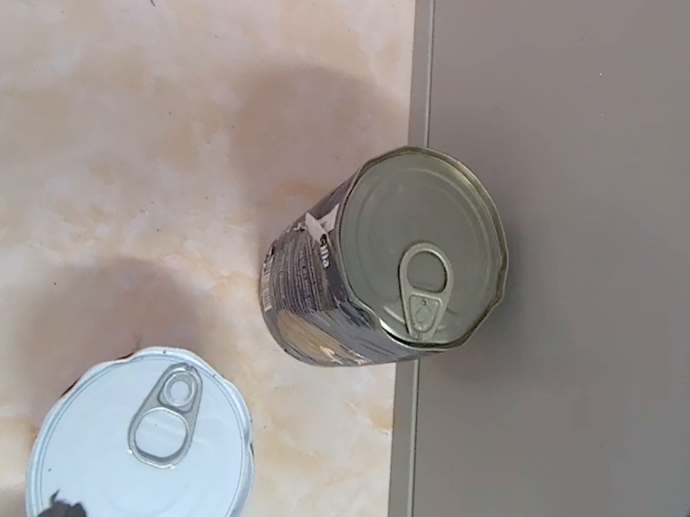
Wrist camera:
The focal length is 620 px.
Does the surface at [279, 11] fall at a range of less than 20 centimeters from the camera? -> no
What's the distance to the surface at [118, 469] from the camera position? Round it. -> 23 centimeters
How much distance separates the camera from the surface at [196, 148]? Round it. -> 32 centimeters
